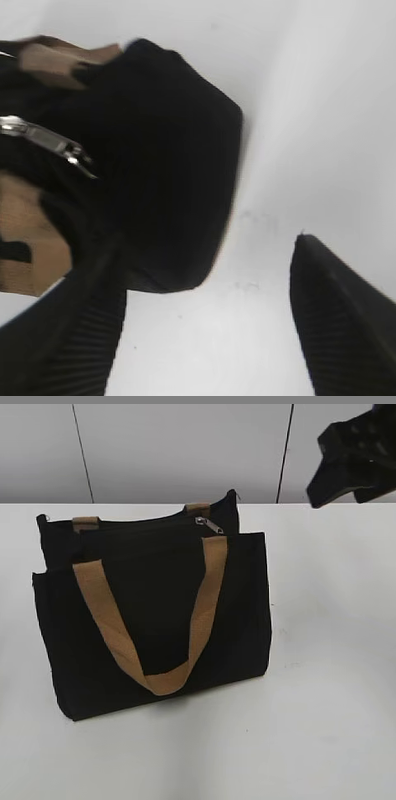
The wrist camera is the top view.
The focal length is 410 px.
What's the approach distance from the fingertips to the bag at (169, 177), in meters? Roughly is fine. About 0.13 meters, forward only.
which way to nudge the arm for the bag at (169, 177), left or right I'm going with left.
